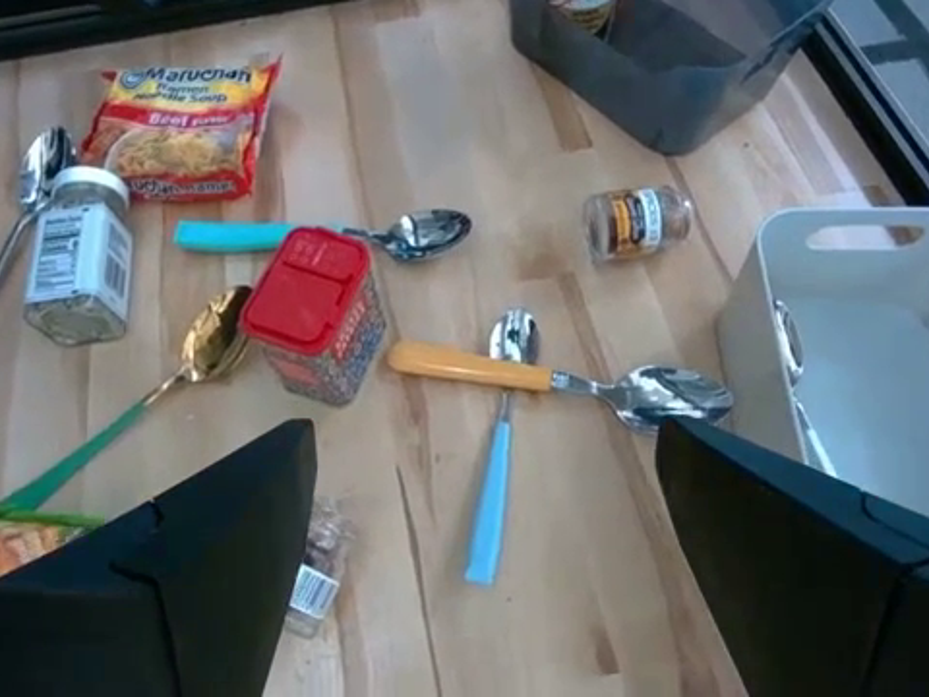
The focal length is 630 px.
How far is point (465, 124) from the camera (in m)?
0.46
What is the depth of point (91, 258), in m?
0.37
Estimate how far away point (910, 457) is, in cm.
33.9
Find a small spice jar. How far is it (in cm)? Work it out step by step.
Location: (635, 219)
Edge pixels: (586, 228), (690, 216)
Apparent size = sqrt((690 - 586)**2 + (228 - 216)**2) = 105 px
Real size ~ 6.1 cm
Distance from the camera = focal length * real size / apparent size = 630 * 6.1 / 105 = 36.6 cm
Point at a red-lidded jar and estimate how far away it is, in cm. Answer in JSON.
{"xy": [314, 320], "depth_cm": 30.1}
